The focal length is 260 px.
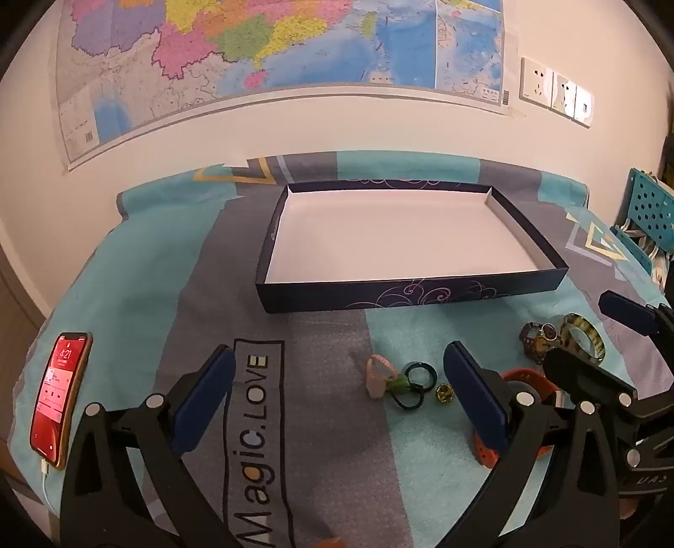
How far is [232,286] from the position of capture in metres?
0.222

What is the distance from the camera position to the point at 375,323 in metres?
0.193

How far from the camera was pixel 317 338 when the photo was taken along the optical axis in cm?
18.3

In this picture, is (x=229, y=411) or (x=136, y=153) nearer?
(x=229, y=411)

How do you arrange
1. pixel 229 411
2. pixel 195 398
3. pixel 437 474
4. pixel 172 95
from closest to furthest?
pixel 195 398 → pixel 437 474 → pixel 229 411 → pixel 172 95

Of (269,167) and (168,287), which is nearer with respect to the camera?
(168,287)

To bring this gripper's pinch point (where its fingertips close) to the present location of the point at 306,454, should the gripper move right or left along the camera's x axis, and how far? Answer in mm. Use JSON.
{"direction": "left", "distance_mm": 18}

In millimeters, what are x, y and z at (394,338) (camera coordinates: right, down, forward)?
(41, 48, 181)

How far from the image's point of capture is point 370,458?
0.118 meters

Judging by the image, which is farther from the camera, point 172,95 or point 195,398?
point 172,95

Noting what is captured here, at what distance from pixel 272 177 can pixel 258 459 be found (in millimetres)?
374

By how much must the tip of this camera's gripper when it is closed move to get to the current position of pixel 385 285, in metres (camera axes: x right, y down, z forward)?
(0.034, -0.025, 0.054)

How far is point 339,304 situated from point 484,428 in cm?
14.4

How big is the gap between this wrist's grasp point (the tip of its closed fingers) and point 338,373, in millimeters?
45

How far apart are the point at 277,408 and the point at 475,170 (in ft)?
1.489

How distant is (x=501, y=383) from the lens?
7.1 centimetres

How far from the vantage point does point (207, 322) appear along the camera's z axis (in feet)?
0.629

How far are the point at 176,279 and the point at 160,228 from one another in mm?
149

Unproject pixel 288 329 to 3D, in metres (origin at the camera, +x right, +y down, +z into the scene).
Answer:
(-0.037, 0.043, 0.189)

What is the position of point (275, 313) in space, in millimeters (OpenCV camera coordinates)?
(-50, 33, 200)

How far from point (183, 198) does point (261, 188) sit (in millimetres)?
145

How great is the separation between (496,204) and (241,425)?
0.388 metres

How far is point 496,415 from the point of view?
6.0 cm

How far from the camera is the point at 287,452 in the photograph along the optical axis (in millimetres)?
121

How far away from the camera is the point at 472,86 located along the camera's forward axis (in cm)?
30.4

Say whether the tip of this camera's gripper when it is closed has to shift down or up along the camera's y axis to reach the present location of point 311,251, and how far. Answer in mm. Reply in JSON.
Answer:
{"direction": "up", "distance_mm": 55}

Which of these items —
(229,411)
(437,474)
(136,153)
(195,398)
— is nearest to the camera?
(195,398)
